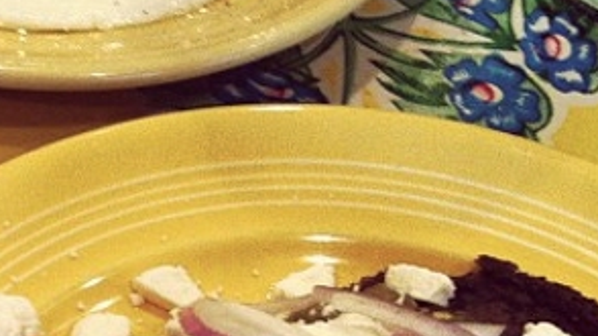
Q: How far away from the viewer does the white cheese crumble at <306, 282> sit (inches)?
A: 18.0 in
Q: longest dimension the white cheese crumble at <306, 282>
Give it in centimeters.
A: 1.6 cm
